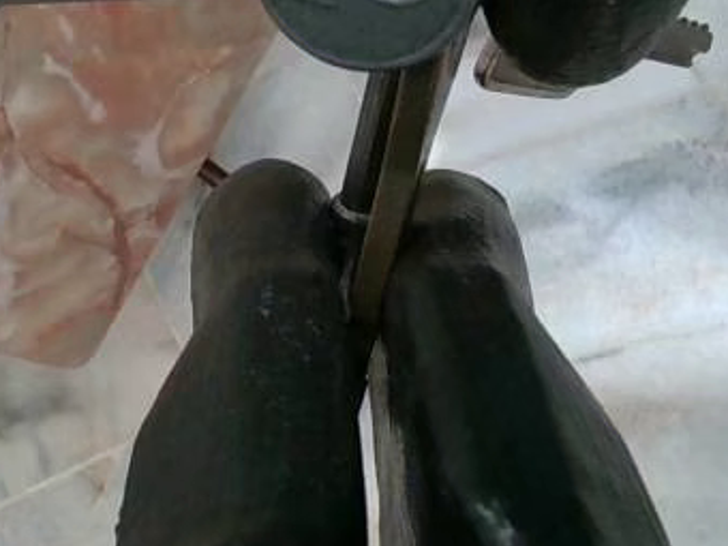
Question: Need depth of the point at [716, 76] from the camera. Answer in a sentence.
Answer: Measured from the camera, the point at [716, 76] is 822 millimetres away.

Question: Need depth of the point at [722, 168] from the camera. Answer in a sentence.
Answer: Measured from the camera, the point at [722, 168] is 800 millimetres away.

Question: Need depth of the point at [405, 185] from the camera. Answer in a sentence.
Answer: Measured from the camera, the point at [405, 185] is 81 millimetres away.

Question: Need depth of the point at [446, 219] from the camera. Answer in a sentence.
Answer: Measured from the camera, the point at [446, 219] is 86 millimetres away.

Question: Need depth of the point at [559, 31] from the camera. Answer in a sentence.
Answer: Measured from the camera, the point at [559, 31] is 68 millimetres away.

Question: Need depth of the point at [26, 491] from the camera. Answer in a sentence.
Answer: Measured from the camera, the point at [26, 491] is 983 millimetres away.

